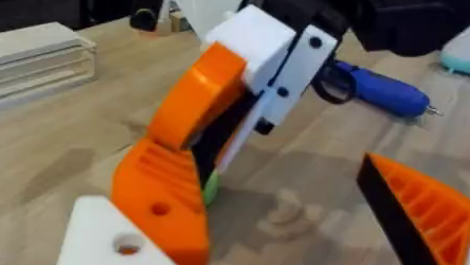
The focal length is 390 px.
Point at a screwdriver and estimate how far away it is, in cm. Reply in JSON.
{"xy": [386, 92], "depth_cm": 57.0}
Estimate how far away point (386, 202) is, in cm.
15.0
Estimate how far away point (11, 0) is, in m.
3.279
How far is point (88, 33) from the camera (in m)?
0.713
